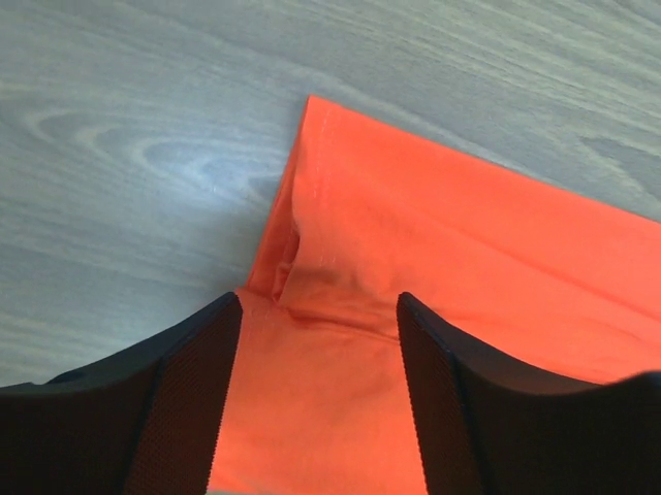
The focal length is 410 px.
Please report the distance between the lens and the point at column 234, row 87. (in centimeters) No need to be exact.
approx. 19 cm

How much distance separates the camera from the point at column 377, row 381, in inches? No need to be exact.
approx. 9 in

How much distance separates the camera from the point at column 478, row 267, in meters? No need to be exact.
approx. 0.22 m

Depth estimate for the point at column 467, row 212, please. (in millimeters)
approx. 215 mm

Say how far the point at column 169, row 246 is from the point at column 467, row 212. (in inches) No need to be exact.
approx. 6 in

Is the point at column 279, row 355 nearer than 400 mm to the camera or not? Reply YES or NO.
YES

